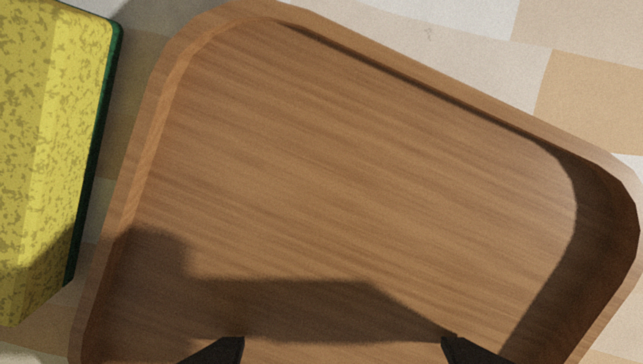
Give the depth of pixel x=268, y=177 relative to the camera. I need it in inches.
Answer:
about 5.3 inches
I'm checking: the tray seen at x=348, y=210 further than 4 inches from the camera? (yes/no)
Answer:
yes
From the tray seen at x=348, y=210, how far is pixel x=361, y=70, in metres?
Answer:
about 0.047 metres
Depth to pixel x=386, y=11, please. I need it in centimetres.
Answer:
about 12.2 centimetres
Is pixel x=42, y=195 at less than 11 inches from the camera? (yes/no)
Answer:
yes
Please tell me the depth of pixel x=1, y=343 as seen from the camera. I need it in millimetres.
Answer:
about 156 millimetres
